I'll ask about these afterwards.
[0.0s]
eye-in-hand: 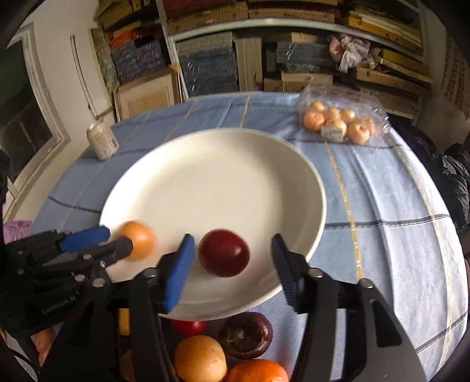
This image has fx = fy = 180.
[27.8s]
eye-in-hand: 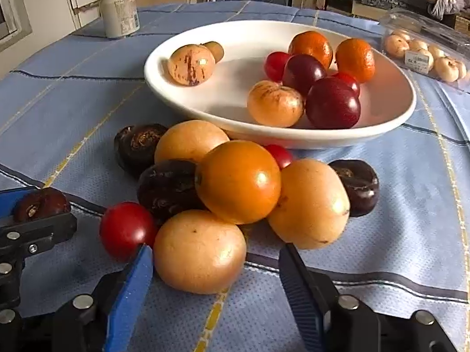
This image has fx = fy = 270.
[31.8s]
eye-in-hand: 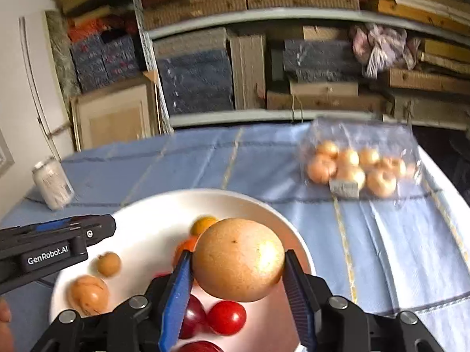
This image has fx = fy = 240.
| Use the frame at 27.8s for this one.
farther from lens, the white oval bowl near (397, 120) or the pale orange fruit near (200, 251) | the white oval bowl |
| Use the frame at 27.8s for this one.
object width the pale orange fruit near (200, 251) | 4.3 cm |
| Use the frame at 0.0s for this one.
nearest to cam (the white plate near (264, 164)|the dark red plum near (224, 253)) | the dark red plum |
